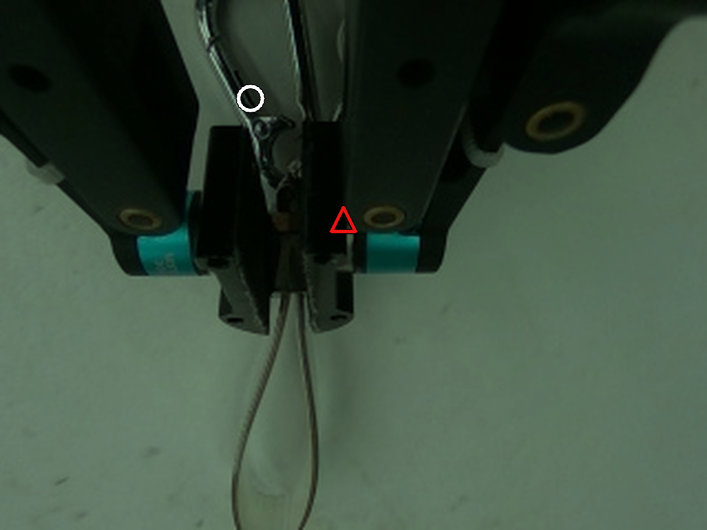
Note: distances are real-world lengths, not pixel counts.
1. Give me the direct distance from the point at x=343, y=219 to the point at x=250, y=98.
Somewhere around 3.5 centimeters.
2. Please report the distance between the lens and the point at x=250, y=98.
Roughly 9.5 centimeters from the viewpoint.
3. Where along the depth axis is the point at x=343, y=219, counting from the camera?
Depth: 8.1 centimeters.
